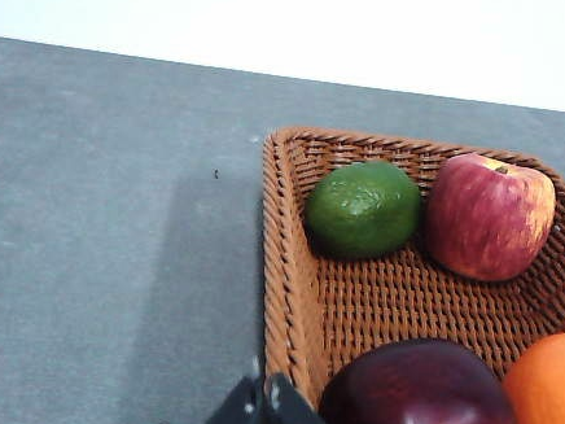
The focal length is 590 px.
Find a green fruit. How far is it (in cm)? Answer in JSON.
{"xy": [363, 206], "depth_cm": 33.5}
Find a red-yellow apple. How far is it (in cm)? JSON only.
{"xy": [490, 209], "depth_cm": 32.8}
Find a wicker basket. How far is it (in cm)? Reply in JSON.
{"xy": [328, 309], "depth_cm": 32.3}
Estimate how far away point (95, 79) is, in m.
0.63
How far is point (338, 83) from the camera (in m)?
0.73
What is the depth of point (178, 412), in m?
0.27
